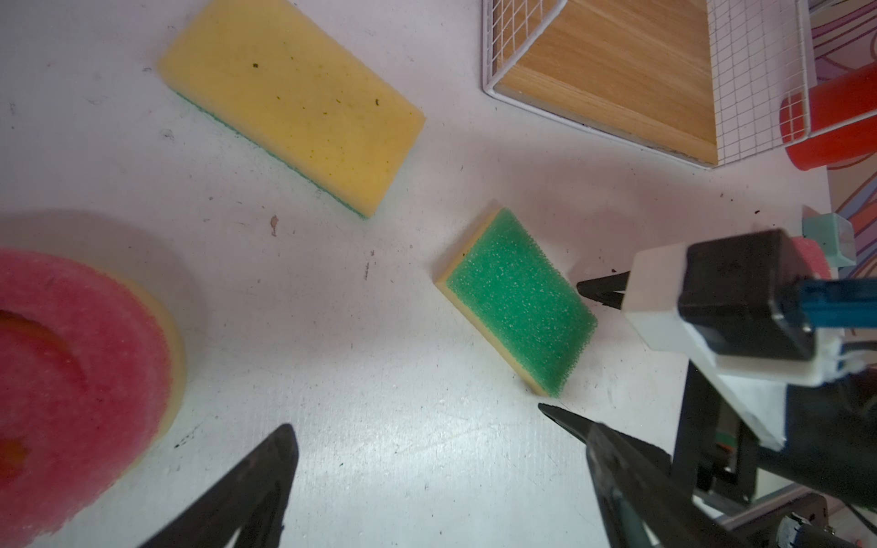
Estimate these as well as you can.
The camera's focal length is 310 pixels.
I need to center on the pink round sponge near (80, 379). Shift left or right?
left
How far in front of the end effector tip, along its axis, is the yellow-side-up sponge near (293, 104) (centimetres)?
11.7
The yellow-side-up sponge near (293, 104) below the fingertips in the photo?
no
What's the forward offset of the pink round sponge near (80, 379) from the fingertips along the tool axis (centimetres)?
1.9
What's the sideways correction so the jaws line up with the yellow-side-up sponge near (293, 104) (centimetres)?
left by 7.7
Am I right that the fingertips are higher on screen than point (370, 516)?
yes
